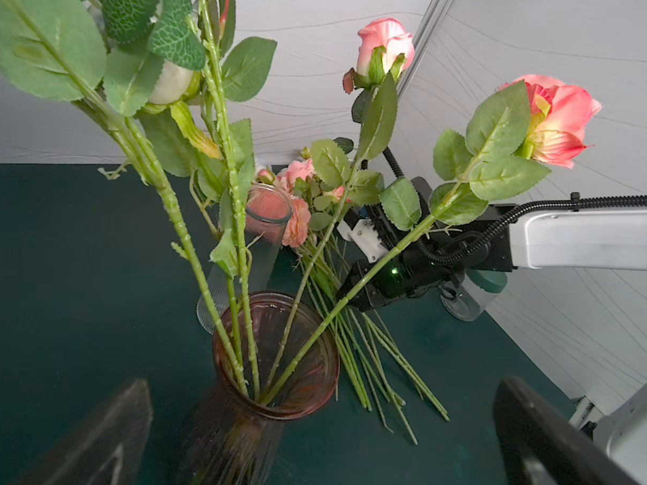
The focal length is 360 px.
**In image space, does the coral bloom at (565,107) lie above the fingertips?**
Yes.

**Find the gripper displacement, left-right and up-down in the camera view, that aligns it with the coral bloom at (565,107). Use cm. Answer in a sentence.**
I'd say 18.1 cm to the right and 2.7 cm up.

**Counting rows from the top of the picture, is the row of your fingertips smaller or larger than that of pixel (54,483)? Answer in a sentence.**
The row number is smaller for the fingertips.

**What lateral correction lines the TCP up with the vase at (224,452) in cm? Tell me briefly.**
Best guess: 7.8 cm to the left.

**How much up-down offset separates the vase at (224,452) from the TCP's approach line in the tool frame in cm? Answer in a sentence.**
Move 21.4 cm down.

